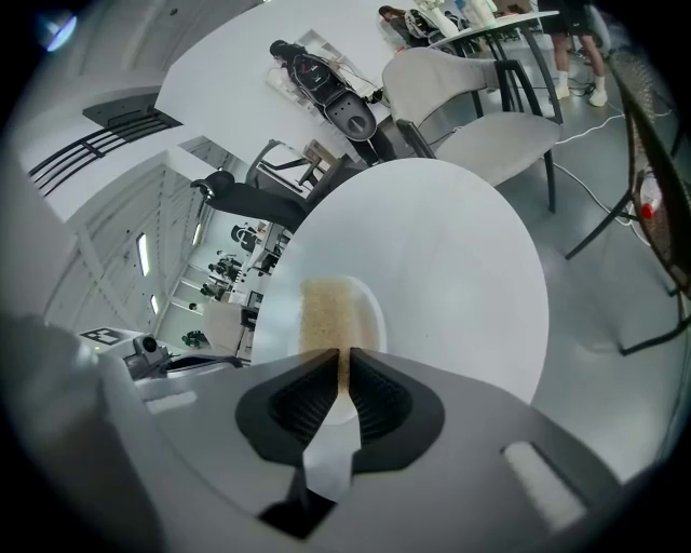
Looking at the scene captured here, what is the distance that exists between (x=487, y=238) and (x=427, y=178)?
0.10 meters

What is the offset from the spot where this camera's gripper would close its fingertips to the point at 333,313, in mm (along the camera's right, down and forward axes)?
(-2, -21, 18)

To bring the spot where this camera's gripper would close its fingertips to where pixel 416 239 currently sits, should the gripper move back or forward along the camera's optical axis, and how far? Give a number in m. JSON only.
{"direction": "forward", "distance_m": 0.046}

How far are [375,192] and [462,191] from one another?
131mm

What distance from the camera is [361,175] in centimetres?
27.7

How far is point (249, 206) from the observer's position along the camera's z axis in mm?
707

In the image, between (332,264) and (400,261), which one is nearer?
(400,261)

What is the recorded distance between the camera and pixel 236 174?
149.43 inches

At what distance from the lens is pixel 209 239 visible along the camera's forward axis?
4.36 metres

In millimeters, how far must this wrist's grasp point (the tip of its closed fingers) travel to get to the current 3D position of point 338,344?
10

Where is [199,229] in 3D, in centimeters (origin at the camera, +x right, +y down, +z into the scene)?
(-482.4, -145.8, 428.9)

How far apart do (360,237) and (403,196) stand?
7.8 centimetres

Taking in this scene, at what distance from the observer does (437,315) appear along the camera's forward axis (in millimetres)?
115

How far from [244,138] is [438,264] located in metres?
3.40

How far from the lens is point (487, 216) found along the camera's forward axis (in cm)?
10.1

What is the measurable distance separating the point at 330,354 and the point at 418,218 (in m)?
0.15

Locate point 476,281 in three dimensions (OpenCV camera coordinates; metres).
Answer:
(0.096, 0.006, 0.099)

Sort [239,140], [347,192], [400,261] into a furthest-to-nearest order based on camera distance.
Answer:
1. [239,140]
2. [347,192]
3. [400,261]

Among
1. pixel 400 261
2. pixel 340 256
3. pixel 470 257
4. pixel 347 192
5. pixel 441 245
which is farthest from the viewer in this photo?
pixel 347 192

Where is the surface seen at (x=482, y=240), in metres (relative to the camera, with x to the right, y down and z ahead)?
(0.105, -0.025, 0.102)

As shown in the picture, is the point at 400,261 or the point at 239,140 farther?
the point at 239,140

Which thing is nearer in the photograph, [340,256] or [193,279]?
[340,256]

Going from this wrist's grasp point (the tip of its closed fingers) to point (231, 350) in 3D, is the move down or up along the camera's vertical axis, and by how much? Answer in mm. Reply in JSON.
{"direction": "down", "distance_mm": 430}

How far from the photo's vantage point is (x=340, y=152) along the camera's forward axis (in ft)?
8.01

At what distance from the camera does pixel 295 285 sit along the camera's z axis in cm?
33.7

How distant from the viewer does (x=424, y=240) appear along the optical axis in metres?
0.14

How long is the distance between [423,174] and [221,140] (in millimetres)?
3548
